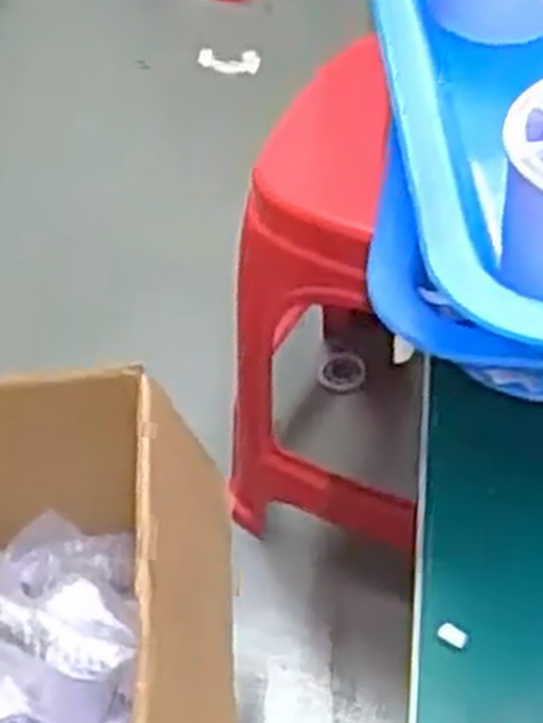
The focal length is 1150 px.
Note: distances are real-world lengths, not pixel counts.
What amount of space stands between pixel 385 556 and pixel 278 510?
13.0cm

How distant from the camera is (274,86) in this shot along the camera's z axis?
1830 mm

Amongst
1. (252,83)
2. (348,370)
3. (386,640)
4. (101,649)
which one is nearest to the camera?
(101,649)

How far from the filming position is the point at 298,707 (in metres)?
1.145

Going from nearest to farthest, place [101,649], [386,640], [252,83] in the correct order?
1. [101,649]
2. [386,640]
3. [252,83]

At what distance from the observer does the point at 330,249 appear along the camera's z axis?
0.941 meters

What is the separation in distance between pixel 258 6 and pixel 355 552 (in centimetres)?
103.0

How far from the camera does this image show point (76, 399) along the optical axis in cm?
98.6

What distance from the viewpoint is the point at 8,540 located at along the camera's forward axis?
44.55 inches

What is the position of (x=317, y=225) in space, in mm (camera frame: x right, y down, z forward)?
(37, -107, 933)

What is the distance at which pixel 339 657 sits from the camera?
1.181 metres

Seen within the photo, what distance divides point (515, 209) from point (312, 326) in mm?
1077

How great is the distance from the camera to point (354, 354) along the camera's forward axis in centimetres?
138.4

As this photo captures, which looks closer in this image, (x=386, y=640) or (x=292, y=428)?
(x=386, y=640)

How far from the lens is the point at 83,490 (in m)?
1.080

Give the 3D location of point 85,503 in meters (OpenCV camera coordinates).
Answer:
(-0.178, 0.136, 1.096)

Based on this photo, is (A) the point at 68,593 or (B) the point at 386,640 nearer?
(A) the point at 68,593

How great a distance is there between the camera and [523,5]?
40.1cm

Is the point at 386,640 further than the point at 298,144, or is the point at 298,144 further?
the point at 386,640

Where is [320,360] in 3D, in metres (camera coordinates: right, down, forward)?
(0.059, 0.000, 1.406)

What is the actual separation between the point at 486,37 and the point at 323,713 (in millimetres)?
857

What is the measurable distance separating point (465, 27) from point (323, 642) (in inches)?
34.39

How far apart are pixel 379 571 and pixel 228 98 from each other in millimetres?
957
